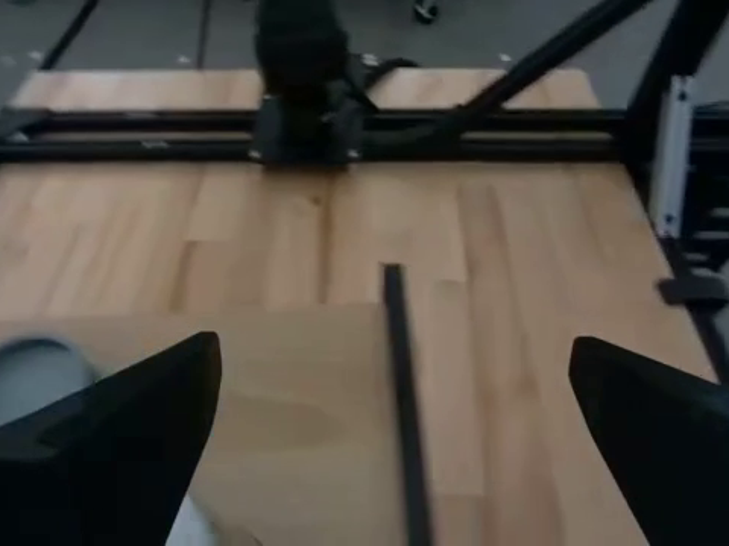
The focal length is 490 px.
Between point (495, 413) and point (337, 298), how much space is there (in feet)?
0.557

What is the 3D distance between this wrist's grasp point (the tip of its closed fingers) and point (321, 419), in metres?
0.143

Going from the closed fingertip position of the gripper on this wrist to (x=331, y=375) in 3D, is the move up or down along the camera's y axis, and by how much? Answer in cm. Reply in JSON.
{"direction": "down", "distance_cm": 3.3}

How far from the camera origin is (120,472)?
0.068 m

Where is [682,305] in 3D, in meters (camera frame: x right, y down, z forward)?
(0.290, 0.030, 0.445)

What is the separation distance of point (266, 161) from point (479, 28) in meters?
2.027

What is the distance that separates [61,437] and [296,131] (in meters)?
0.505

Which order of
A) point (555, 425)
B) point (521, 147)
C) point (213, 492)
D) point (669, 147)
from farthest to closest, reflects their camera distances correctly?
1. point (521, 147)
2. point (669, 147)
3. point (555, 425)
4. point (213, 492)

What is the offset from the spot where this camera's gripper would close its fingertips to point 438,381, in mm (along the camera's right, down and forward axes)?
(51, 69, 295)

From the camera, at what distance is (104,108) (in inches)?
24.98

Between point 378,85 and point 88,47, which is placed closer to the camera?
point 378,85

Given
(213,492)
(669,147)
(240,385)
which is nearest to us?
(213,492)

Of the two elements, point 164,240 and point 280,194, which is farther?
point 280,194

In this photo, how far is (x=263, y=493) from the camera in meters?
0.218

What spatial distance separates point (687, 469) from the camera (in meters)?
0.076

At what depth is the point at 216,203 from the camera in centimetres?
52.9

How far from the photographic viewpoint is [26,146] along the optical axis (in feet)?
1.892

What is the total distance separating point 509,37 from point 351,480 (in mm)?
2325

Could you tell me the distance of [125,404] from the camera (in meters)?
0.070

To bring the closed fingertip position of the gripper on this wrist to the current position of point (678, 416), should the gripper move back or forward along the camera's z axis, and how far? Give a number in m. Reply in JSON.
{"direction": "back", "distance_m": 0.032}

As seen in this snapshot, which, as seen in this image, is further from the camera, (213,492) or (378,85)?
(378,85)

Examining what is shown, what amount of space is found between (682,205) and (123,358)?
1.739 ft

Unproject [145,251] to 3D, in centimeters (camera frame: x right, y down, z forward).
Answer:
(-22.0, -2.2, 49.1)

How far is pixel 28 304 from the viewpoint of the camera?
0.453 m

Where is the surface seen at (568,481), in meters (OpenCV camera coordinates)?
(0.149, 0.152, 0.355)

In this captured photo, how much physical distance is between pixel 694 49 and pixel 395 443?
1.561 ft

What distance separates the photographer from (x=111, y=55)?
7.293ft
